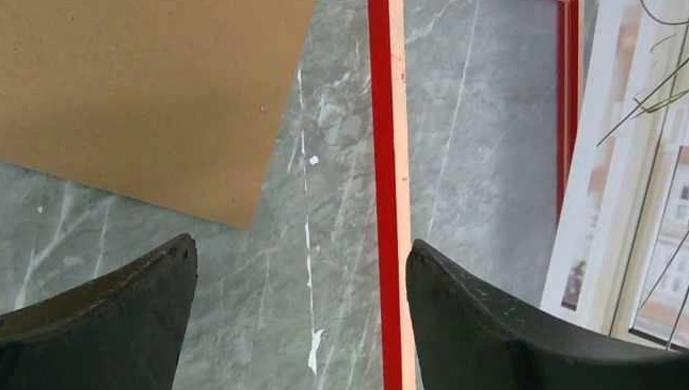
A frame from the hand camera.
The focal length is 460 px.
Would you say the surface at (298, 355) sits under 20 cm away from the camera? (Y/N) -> N
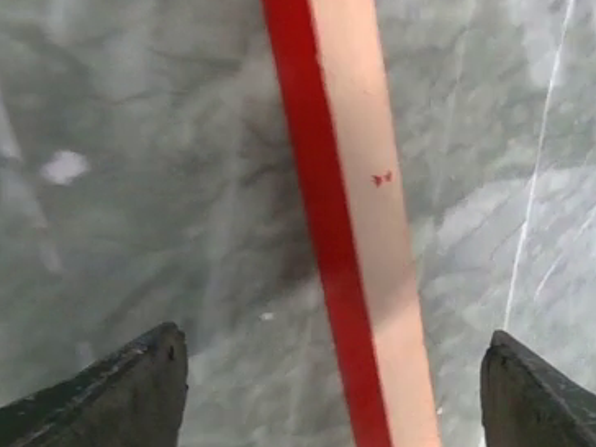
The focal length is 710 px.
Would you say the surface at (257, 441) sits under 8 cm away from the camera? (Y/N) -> N
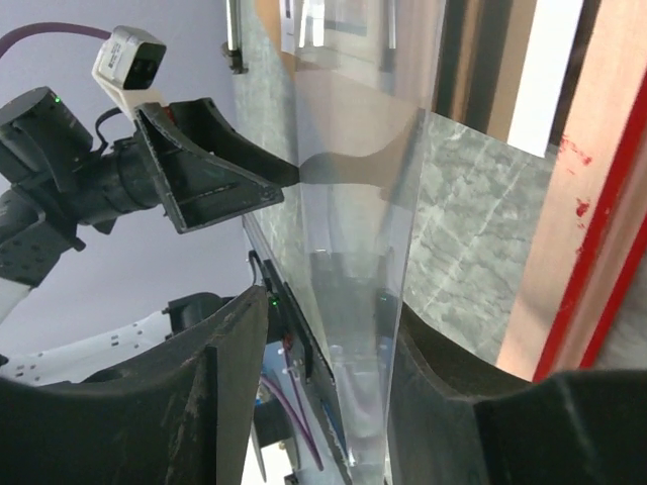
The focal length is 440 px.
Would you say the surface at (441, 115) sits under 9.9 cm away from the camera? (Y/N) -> N
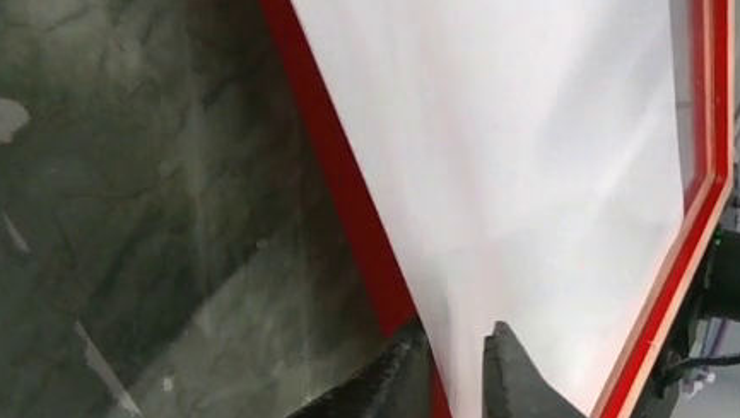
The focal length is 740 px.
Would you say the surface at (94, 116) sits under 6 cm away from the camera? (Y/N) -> N
